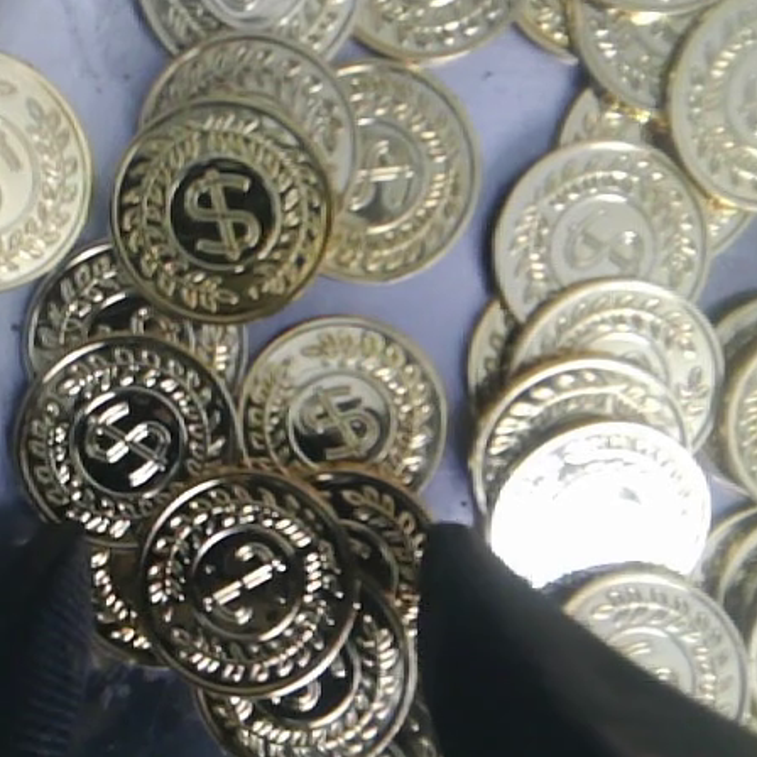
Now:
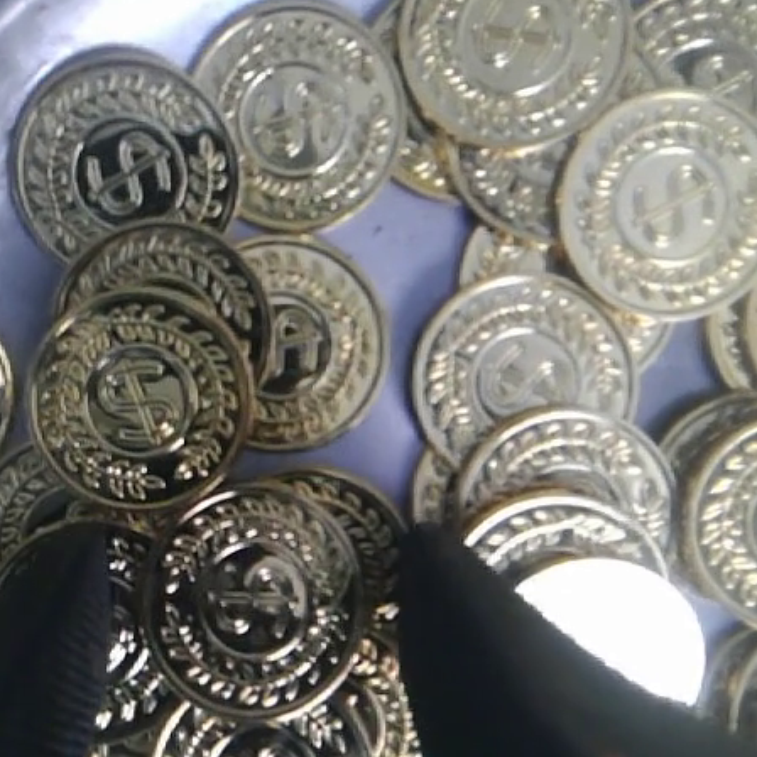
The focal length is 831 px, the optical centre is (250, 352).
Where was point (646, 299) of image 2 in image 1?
[735, 186]
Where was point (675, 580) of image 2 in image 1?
[699, 455]
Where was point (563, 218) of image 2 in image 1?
[673, 93]
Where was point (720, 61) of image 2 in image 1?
out of view
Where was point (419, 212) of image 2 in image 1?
[533, 63]
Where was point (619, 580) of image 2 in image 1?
[655, 447]
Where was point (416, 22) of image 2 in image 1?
out of view
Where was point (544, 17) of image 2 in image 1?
out of view
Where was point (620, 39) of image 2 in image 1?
out of view
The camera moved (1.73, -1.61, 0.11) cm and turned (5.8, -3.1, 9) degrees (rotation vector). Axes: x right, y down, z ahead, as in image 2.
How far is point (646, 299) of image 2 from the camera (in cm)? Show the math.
Same point in image 1: (735, 186)
Lens distortion: small
With the camera's turn undone = (735, 186) rotated by (-5.8, 3.1, -9) degrees = (760, 190)
Disparity in x = 760 - 646 = 114 px
Pixels from centre = 760 - 250 = 510 px
Depth = (focal length * move right - pixels from centre * move ahead) / disparity = (831 * 1.73 - 510 * 0.11) / 114 = (1437.63 - 56.1) / 114 = 1381.53 / 114 = 12.1 cm
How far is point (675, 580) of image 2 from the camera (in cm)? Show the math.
Same point in image 1: (699, 455)
Lens distortion: small
With the camera's turn undone = (699, 455) rotated by (-5.8, 3.1, -9) degrees = (784, 467)
Disparity in y = 467 - 580 = -113 px
Pixels from centre = 467 - 352 = 115 px
Depth = (focal length * move down - pixels from centre * move ahead) / disparity = (831 * (-1.61) - 115 * 0.11) / (-113) = (-1337.91 - 12.65) / (-113) = -1350.56 / (-113) = 12.0 cm
